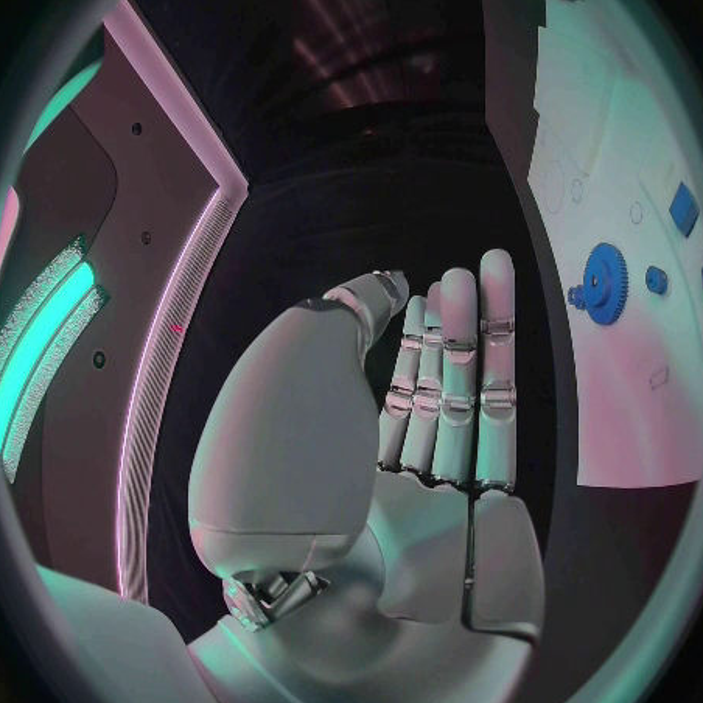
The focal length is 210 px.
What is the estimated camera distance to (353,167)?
1.057 metres

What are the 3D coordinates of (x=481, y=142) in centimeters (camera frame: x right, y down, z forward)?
(70.8, -92.0, 81.5)

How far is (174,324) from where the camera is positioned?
3.836 feet

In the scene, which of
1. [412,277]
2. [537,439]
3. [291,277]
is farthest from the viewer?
[291,277]

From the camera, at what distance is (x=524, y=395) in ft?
1.769

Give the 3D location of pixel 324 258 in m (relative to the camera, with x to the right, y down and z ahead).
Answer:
(-0.127, -0.343, 0.946)

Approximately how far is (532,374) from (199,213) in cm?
209.9

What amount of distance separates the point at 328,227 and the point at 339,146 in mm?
613

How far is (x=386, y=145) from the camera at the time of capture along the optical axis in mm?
1022

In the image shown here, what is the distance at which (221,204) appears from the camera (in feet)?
4.462

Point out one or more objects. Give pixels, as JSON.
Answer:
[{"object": "blue block", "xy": [682, 207]}, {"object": "board", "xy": [633, 395]}, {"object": "gear", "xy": [602, 282]}]

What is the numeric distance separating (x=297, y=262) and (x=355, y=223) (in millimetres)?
320

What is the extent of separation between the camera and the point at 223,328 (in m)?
1.091

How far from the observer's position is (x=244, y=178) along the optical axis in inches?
56.55

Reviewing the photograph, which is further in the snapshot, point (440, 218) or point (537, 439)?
point (440, 218)

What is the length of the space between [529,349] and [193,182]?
7.138ft

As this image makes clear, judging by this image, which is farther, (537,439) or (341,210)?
(341,210)

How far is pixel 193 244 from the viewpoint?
1.234 metres
